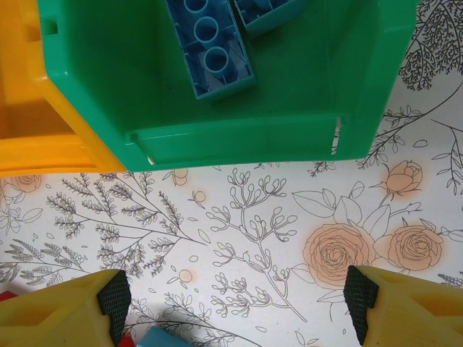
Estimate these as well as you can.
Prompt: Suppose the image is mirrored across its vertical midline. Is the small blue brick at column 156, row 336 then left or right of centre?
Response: right

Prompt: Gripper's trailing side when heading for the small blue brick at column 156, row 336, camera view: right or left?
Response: right

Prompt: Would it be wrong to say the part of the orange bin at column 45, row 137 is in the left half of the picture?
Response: no

